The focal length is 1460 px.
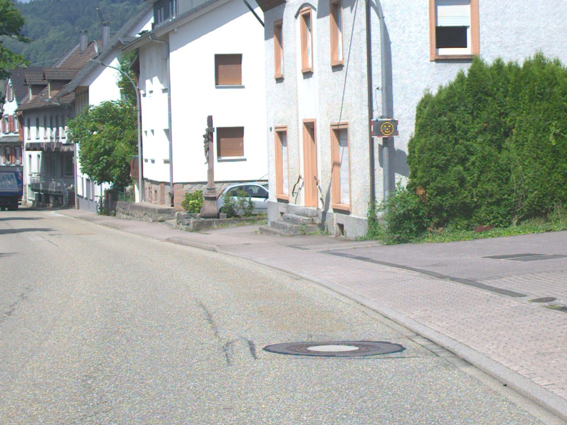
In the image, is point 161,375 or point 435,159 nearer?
point 161,375

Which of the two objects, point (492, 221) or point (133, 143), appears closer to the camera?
point (492, 221)

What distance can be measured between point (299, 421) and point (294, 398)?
0.98m

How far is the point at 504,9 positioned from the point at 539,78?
5.10 meters

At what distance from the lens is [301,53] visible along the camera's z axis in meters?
42.7

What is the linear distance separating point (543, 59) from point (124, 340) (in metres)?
19.1

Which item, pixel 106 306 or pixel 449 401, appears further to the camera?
pixel 106 306

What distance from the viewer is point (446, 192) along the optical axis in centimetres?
3056

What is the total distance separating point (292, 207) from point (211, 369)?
3306 cm

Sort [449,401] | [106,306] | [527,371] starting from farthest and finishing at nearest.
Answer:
1. [106,306]
2. [527,371]
3. [449,401]

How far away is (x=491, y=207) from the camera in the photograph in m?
30.9

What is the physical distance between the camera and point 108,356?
1267 cm

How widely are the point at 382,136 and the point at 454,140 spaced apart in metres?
4.85

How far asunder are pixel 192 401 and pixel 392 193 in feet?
83.5

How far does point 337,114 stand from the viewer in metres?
38.9

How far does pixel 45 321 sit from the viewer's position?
1581cm

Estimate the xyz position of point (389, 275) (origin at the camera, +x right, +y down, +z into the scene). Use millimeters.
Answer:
(1595, 943, 22064)

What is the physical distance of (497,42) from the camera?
117 feet

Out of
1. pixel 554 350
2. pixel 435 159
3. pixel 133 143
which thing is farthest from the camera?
pixel 133 143

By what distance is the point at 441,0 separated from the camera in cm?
3529

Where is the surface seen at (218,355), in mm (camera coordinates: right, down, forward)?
(-567, 1246, 12818)

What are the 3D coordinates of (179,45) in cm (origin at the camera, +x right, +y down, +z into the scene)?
(-430, -686, 6042)

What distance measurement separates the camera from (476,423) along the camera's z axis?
29.9ft
